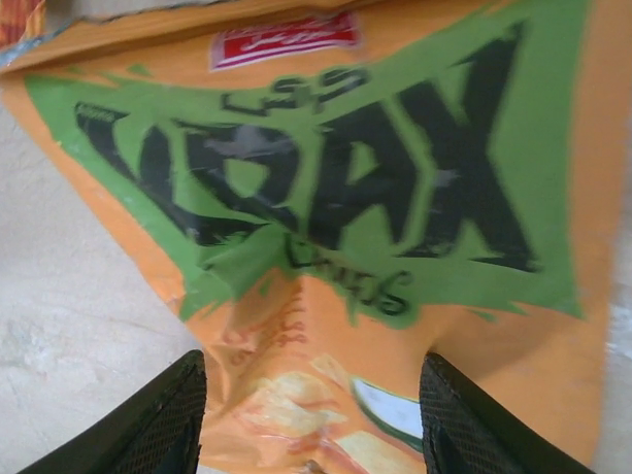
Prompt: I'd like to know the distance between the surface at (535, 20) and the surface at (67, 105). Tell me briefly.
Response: Roughly 10.5 cm in a straight line.

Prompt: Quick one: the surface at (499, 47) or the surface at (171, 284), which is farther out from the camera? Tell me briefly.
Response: I think the surface at (171, 284).

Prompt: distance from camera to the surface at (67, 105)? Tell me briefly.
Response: 9.5 cm or so.

